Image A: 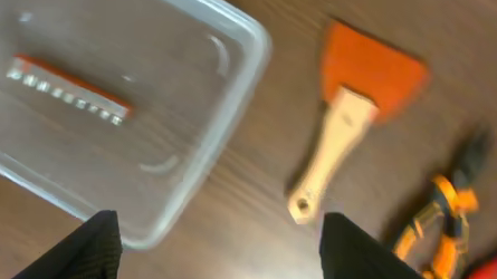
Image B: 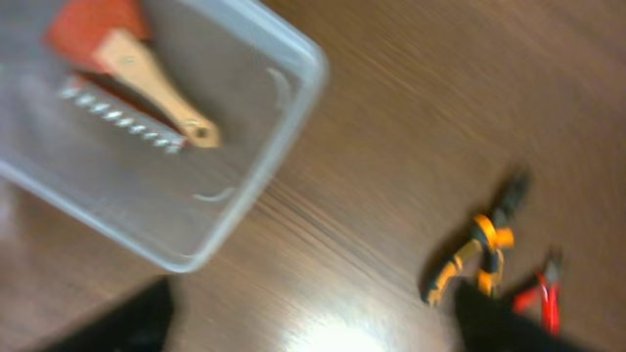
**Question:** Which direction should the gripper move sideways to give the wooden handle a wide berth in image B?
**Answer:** right

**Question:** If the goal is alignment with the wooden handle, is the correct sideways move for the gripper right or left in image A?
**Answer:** right

